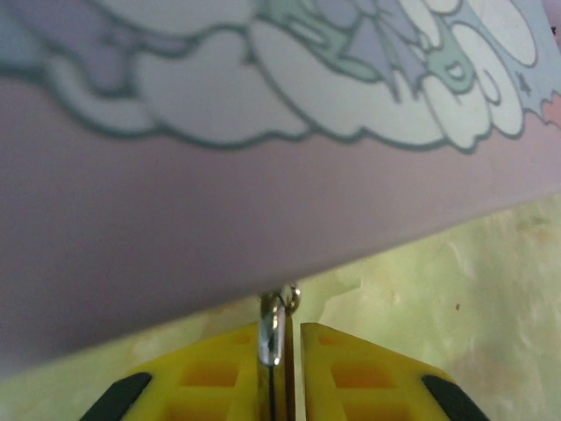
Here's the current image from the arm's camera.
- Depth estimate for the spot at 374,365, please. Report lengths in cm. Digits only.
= 6.9
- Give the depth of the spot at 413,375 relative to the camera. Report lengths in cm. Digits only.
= 6.4
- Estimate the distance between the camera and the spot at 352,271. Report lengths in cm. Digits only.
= 13.2
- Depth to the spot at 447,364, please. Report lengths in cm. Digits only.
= 15.1
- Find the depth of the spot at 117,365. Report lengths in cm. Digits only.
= 8.0
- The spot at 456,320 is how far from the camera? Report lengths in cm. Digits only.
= 16.3
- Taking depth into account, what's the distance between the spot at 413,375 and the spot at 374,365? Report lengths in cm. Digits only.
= 0.8
